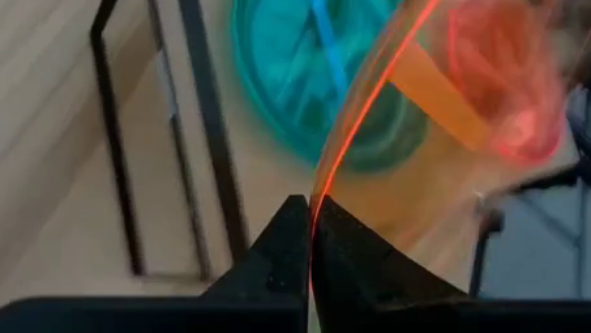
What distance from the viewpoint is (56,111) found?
1.035ft

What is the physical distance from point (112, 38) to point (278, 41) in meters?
0.176

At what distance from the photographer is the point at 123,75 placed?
1.146ft

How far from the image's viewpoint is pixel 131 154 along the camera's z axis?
0.342 metres

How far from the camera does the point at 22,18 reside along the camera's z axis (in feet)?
1.025

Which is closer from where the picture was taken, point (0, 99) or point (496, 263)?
point (0, 99)

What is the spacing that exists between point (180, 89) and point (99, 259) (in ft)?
0.563

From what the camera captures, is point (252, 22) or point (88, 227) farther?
point (88, 227)

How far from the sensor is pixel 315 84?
26.7 cm

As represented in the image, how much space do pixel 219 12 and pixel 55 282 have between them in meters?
0.223

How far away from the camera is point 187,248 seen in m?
0.354

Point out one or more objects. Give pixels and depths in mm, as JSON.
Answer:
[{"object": "teal plate", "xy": [316, 50], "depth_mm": 274}]

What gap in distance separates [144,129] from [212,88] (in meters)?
0.182

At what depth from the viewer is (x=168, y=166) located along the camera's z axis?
0.358 metres

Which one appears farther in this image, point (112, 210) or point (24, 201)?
point (112, 210)

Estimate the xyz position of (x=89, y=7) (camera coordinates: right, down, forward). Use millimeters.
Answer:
(-176, -136, 343)

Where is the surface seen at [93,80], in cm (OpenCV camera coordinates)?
(-16.7, -7.1, 33.5)

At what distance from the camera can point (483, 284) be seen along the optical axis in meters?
0.583
